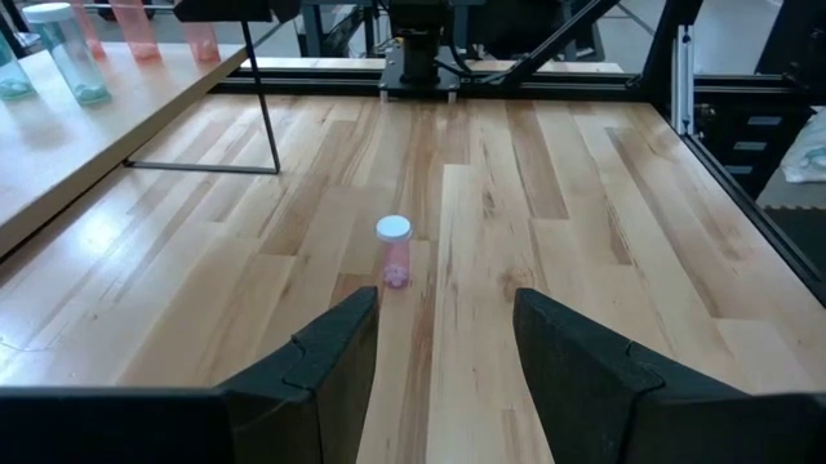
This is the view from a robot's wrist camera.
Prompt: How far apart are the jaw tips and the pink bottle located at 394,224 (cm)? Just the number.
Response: 22.0

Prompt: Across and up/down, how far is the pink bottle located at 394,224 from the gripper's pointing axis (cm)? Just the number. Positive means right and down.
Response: [-2.8, 4.8]

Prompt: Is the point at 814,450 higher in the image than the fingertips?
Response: no

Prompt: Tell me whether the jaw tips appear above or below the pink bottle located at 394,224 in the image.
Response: below

